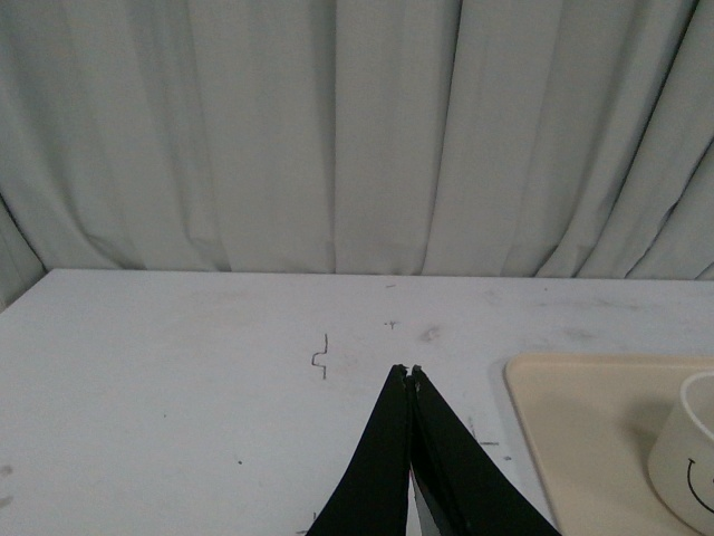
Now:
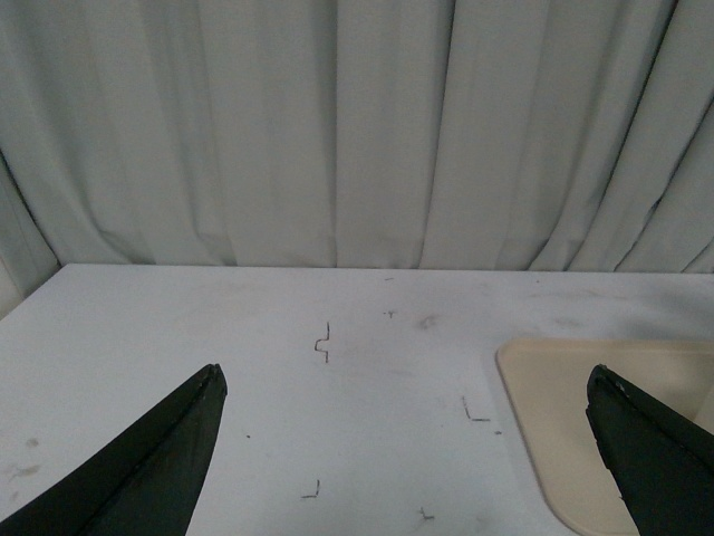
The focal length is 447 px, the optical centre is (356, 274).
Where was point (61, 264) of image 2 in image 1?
[47, 269]
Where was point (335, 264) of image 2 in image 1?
[334, 270]
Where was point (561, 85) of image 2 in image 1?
[575, 83]
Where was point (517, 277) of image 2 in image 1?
[523, 284]
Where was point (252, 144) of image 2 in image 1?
[246, 145]
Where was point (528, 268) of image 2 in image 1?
[535, 275]
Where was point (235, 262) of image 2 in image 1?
[229, 268]
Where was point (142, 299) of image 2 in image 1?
[130, 308]
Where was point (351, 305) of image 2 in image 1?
[351, 314]
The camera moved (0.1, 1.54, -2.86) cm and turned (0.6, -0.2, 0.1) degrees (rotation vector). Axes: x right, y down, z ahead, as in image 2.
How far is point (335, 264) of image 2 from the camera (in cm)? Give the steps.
In image 1: (334, 270)
Lens distortion: small
Corrected for the turn = (334, 270) rotated by (-0.6, 0.2, -0.1) degrees = (336, 275)
Shift in y = 275 - 264 = 11 px
Pixels from centre = 275 - 274 = 1 px
Depth = (focal length * move down - pixels from centre * move ahead) / shift = (447 * 1.54 - 1 * (-2.86)) / 11 = (688.38 - (-2.86)) / 11 = 691.24 / 11 = 62.8 cm
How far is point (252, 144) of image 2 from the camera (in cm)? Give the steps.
In image 1: (246, 145)
Lens distortion: small
Corrected for the turn = (246, 145) rotated by (-0.6, 0.2, -0.1) degrees = (248, 150)
Shift in y = 150 - 144 = 6 px, too small to triangulate
Estimated depth: about 51.4 cm
